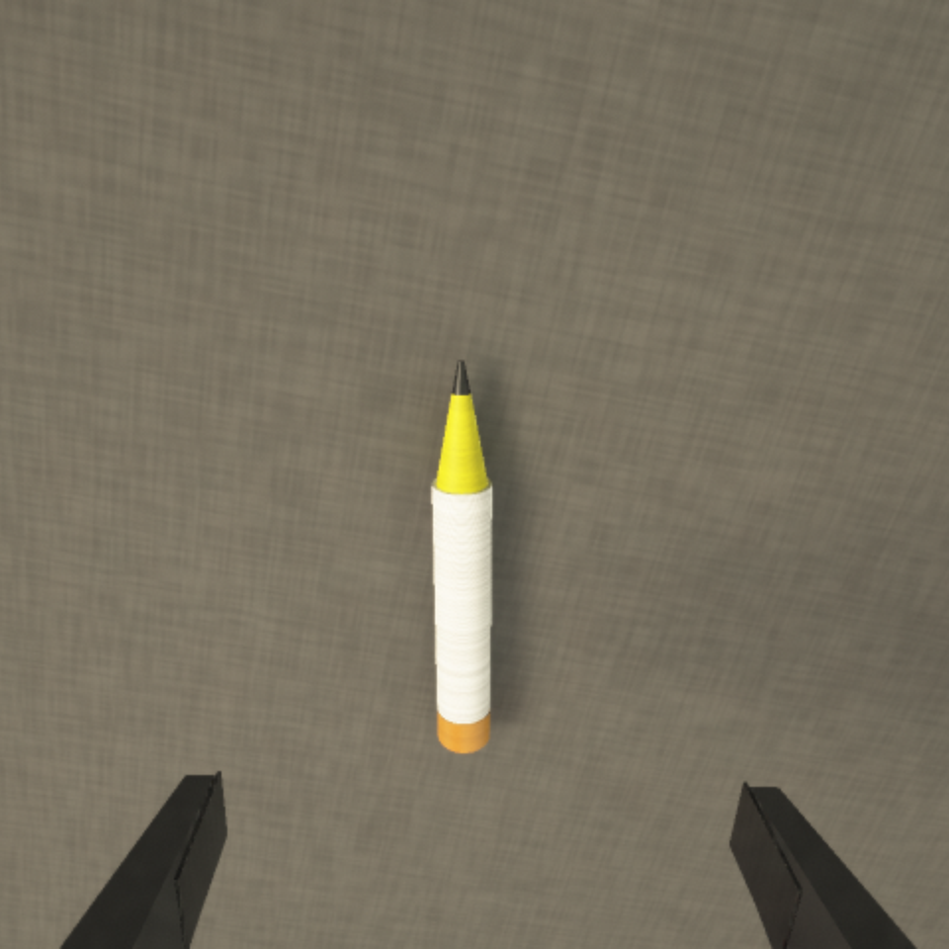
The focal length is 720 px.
Seen from the wrist camera, the marker at pixel (463, 578) sits off the gripper axis vertically, at 0.3cm up.
Lining my fingers up with point (169, 611) takes a sideways move of 10.0cm left.
With respect to the gripper tips, the lateral displacement of point (279, 238) is 5.2cm left.
Point (481, 649) sits 9.0cm from the gripper's fingertips.
The remaining forward travel before the fingers are even with the marker at pixel (463, 578) is 8.5cm.
Along the gripper's pointing direction, point (169, 611) lies ahead of the fingertips by 10.3cm.
The gripper's vertical error to point (279, 238), expressed in its own frame, is 9.9cm up.
